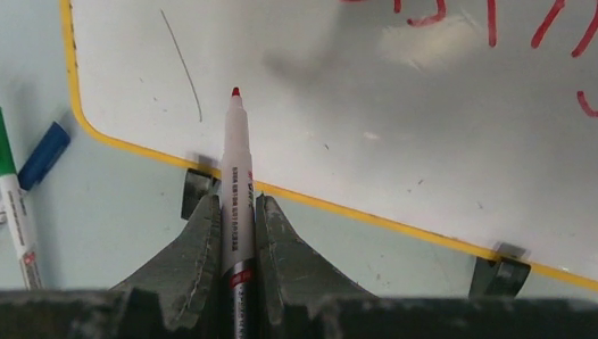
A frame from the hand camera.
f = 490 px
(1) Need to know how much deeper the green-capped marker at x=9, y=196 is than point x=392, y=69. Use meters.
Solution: 0.054 metres
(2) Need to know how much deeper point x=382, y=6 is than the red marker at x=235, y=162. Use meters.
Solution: 0.037 metres
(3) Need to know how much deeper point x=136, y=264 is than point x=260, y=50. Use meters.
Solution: 0.058 metres
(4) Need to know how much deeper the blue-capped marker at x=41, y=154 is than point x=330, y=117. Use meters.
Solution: 0.047 metres
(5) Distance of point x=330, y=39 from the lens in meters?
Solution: 0.195 metres
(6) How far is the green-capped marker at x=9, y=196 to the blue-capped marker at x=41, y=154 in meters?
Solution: 0.029 metres
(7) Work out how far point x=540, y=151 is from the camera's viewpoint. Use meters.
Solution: 0.206 metres
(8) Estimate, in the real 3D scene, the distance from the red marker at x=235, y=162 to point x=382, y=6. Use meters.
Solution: 0.085 metres
